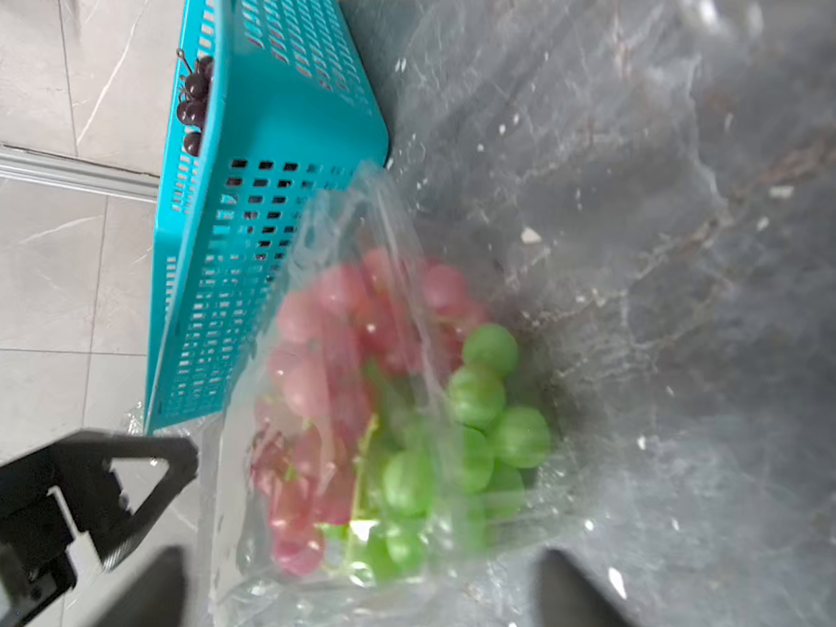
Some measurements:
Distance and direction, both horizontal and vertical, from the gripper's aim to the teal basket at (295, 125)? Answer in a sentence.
To center the teal basket at (295, 125) on the tool axis, the gripper moves 3.7 centimetres left and 5.2 centimetres up.
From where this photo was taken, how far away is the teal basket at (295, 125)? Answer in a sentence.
The teal basket at (295, 125) lies at roughly 23.3 centimetres from the camera.
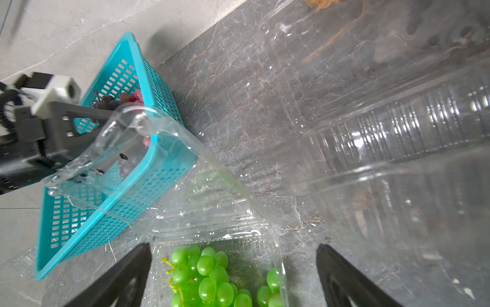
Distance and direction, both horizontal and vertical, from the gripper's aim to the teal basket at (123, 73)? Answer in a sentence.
To center the teal basket at (123, 73) on the tool axis, the gripper moves 22.1 centimetres left and 7.0 centimetres up.
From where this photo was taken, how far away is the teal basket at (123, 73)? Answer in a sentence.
The teal basket at (123, 73) lies at roughly 33.3 centimetres from the camera.
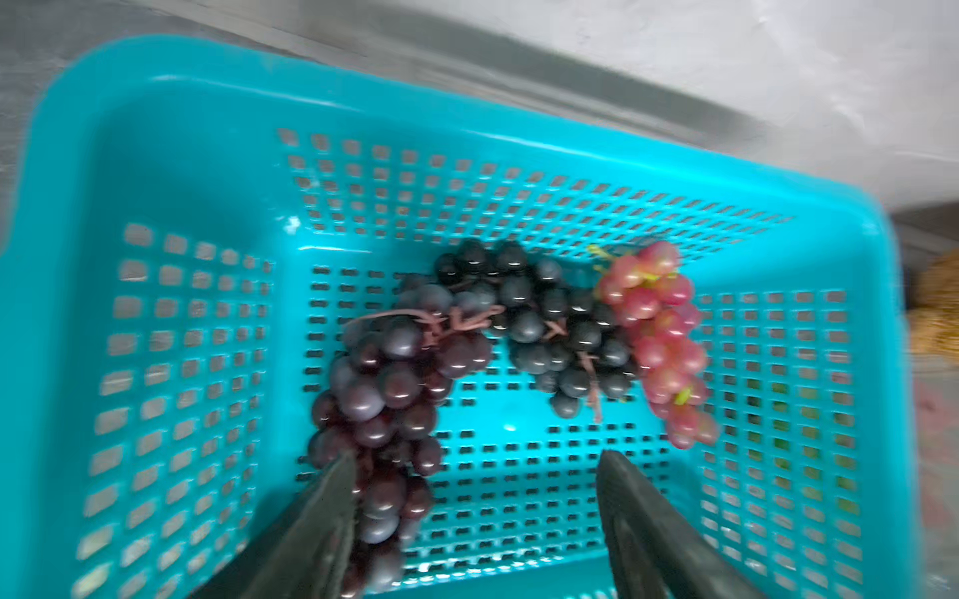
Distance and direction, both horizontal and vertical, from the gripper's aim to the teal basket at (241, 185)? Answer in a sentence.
To center the teal basket at (241, 185) on the tool axis, the gripper moves 9.7 centimetres left and 6.0 centimetres up.
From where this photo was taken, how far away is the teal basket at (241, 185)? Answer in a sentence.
The teal basket at (241, 185) lies at roughly 13.8 centimetres from the camera.
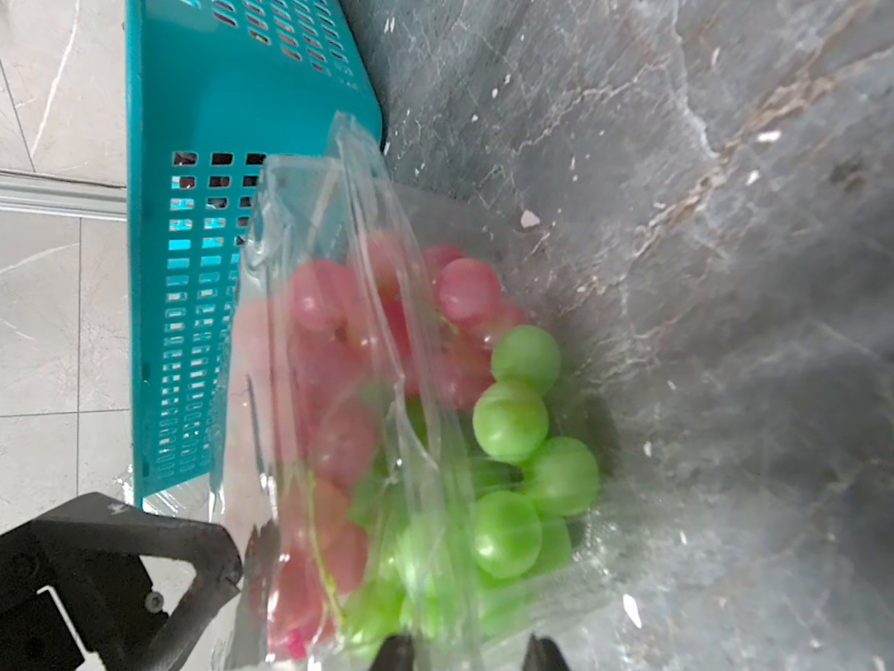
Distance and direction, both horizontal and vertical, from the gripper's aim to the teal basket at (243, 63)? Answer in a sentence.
To center the teal basket at (243, 63) on the tool axis, the gripper moves 9.0 centimetres left and 8.3 centimetres up.
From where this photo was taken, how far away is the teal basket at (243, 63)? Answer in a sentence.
The teal basket at (243, 63) lies at roughly 21.0 centimetres from the camera.
